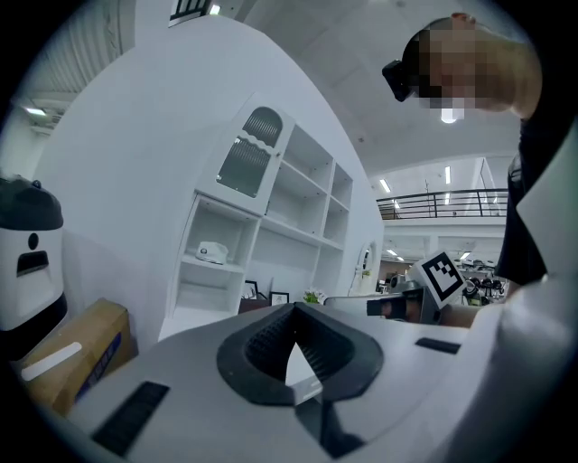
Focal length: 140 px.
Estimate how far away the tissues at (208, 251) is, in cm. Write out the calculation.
True size ≈ 12.3 cm
Edge pixels: (196, 249), (227, 255)
Size in pixels = √((227 − 196)² + (255 − 249)²) = 32 px
Depth = focal length × true size / size in pixels = 140 × 12.3 / 32 = 53.8 cm
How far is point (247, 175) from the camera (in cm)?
55.2
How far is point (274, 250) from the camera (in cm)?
92.1
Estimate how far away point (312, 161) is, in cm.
100.4
